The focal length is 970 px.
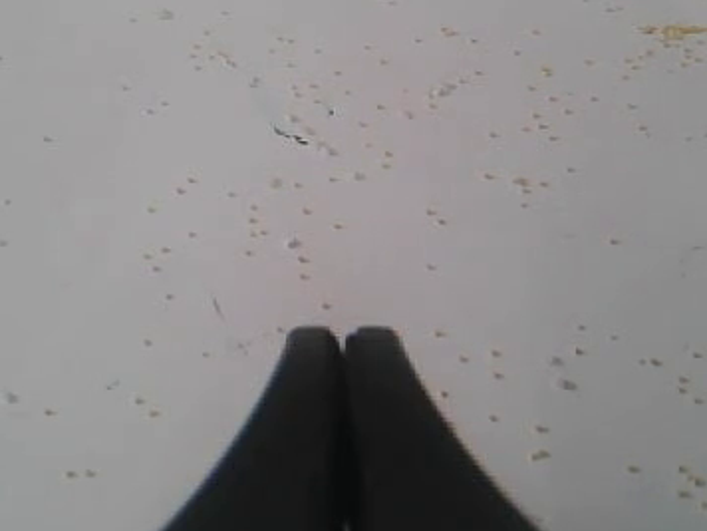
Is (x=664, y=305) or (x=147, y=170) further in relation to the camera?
(x=147, y=170)

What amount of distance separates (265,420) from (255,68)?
0.265 m

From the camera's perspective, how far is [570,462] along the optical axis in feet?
0.815

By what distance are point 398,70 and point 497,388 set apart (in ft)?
0.417

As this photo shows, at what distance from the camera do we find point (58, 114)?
0.337 metres

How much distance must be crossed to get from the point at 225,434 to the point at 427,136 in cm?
11.8

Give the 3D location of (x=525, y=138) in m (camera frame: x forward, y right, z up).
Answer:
(0.314, 0.055, 0.041)

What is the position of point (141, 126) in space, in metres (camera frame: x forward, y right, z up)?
(0.331, -0.073, 0.047)

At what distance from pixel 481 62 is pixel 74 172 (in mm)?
144

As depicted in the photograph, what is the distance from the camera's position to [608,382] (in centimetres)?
26.0

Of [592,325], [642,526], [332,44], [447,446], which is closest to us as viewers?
[447,446]

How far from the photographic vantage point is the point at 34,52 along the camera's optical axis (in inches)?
14.17

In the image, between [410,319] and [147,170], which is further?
[147,170]

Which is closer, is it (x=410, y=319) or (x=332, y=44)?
(x=410, y=319)

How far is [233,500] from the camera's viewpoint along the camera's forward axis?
0.269ft

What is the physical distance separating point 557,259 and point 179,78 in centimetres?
14.9

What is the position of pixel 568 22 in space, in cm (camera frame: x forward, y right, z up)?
(34.6, 7.8, 8.7)

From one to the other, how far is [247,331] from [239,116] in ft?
0.287

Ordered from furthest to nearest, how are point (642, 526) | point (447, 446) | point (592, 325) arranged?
point (592, 325)
point (642, 526)
point (447, 446)

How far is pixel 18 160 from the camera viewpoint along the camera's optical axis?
32.5cm

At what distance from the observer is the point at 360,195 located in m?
0.304

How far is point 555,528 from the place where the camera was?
0.786ft

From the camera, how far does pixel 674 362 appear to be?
0.262m
